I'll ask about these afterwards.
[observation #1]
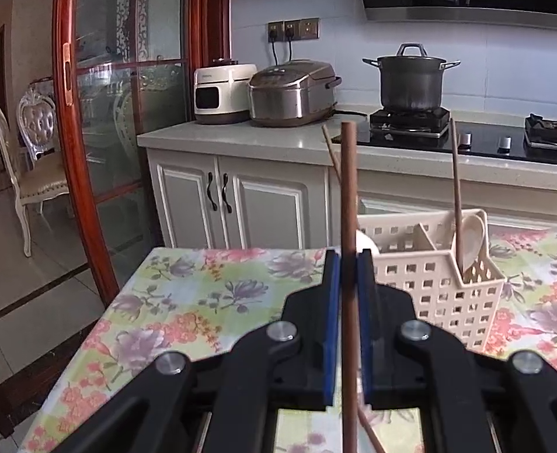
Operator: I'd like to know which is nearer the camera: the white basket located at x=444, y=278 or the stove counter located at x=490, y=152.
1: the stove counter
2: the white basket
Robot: 2
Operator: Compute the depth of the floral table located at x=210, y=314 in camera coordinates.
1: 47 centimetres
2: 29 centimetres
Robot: 1
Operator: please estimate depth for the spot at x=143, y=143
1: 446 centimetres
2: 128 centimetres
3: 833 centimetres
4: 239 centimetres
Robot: 2
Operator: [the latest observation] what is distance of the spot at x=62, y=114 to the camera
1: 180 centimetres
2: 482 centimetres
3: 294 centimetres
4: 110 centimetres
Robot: 4
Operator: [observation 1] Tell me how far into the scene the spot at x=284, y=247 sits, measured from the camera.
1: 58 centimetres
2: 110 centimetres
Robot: 2
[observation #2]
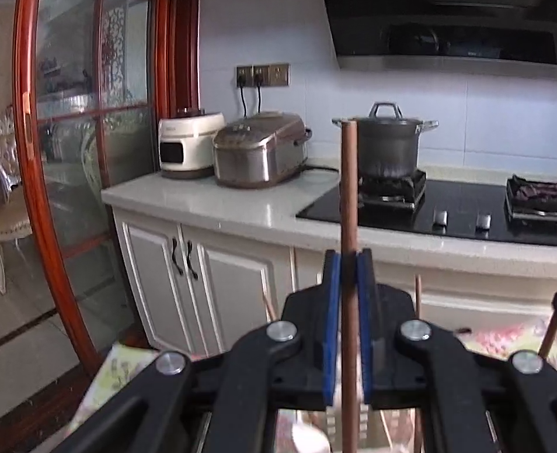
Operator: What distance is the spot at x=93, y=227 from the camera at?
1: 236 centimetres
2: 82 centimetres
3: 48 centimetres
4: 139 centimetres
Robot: 4
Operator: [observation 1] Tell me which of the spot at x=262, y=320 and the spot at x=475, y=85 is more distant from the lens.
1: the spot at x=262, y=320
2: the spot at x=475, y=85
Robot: 2
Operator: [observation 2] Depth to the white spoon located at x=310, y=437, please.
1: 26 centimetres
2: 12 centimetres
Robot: 1
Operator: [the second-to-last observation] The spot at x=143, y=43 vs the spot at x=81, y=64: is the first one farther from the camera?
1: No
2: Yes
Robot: 2
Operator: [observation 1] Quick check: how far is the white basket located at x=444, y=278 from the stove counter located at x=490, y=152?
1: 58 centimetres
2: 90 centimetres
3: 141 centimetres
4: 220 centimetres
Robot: 1
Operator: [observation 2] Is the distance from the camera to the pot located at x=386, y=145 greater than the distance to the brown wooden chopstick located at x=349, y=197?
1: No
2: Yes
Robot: 2
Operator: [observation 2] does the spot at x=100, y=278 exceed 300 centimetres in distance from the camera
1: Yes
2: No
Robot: 2
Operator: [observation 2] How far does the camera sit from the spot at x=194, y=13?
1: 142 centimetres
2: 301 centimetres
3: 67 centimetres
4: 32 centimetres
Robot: 1
